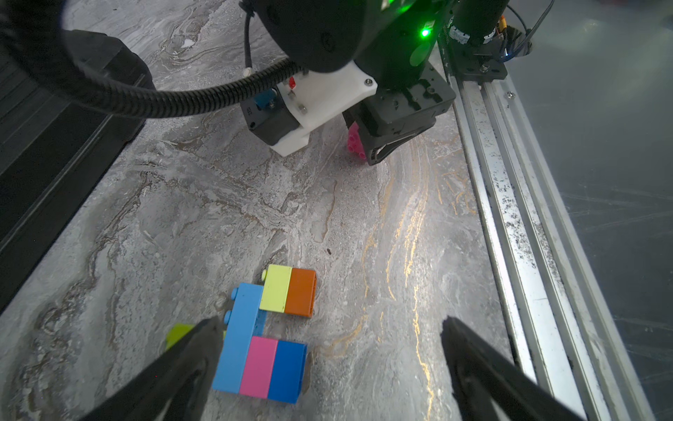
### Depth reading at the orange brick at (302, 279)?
0.183 m

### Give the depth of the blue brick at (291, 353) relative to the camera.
0.162 m

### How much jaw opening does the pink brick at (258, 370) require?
0.019 m

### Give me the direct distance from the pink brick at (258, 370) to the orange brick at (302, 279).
0.061 m

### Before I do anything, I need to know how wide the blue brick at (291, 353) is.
0.021 m

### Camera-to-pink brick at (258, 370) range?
0.157 m

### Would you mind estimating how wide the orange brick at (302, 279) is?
0.021 m

